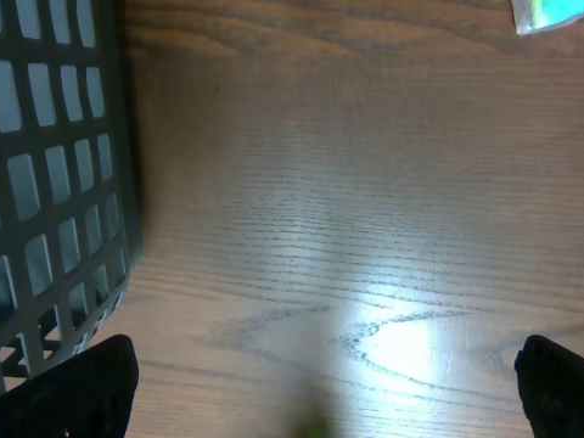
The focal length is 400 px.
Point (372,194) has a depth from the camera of 27.0 cm.
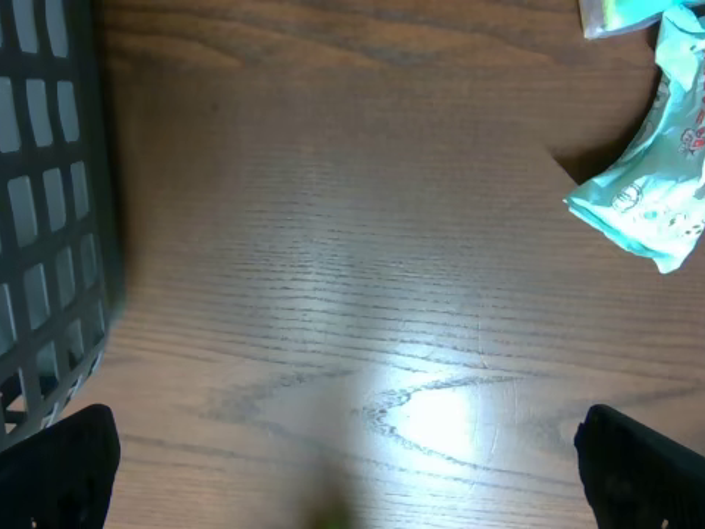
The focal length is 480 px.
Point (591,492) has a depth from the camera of 9.0 cm.
